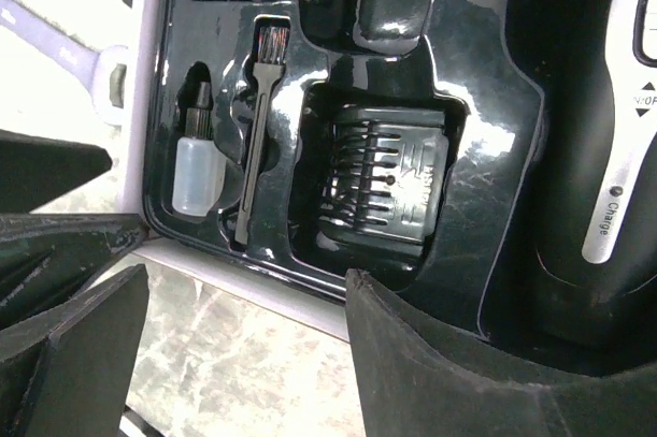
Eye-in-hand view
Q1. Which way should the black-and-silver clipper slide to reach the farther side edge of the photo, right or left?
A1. Left.

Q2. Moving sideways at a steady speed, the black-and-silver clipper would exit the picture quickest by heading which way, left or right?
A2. Right.

